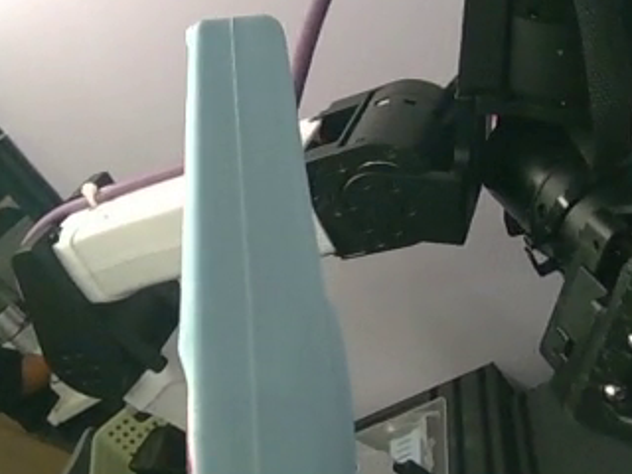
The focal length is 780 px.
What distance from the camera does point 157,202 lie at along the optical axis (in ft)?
1.386

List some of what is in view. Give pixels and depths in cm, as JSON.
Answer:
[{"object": "case", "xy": [257, 352], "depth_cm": 7.0}]

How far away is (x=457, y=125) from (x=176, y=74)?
46.2 cm

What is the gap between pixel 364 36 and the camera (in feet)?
2.303

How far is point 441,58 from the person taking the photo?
27.62 inches

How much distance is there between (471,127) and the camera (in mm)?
337

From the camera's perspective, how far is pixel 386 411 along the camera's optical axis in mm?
921

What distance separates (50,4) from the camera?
0.724 m

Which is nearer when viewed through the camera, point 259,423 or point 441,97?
point 259,423

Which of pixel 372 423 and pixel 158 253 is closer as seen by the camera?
pixel 158 253

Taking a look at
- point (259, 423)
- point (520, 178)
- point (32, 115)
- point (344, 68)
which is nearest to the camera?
point (259, 423)

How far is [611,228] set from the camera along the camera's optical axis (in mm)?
255

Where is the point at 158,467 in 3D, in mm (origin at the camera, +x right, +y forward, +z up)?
(-213, 1027, -312)

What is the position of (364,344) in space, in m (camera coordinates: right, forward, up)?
(0.054, 0.903, -0.125)

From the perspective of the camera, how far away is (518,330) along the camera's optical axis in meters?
0.843

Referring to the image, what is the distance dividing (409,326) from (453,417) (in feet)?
0.358

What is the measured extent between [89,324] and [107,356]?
0.085ft
